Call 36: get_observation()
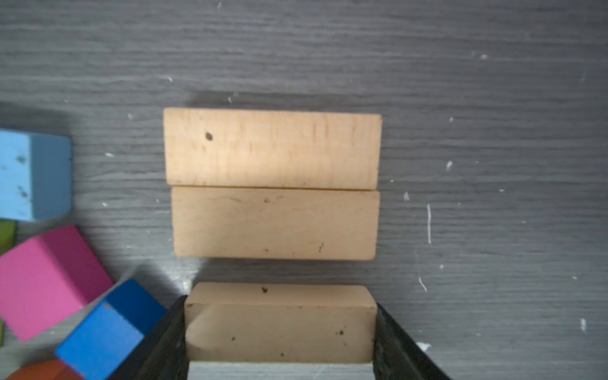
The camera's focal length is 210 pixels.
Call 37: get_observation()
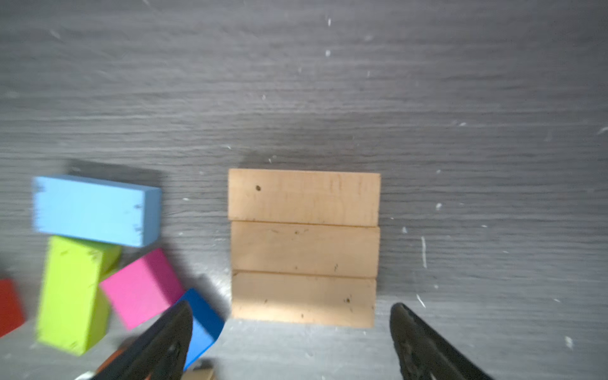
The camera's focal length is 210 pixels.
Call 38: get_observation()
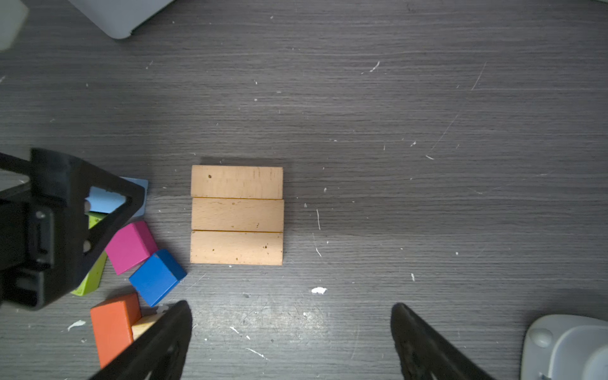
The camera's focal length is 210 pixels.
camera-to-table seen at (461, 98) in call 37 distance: 108 mm.
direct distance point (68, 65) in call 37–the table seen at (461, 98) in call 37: 219 mm.
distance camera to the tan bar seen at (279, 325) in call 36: 78 mm.
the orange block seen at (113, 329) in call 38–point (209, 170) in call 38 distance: 141 mm.
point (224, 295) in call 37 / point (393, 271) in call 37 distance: 100 mm.
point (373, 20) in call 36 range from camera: 80 mm.
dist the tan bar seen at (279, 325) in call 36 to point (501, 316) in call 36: 103 mm.
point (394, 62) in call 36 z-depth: 82 mm.
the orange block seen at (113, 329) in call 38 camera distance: 169 mm.
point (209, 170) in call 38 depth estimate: 174 mm.
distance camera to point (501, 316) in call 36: 98 mm.
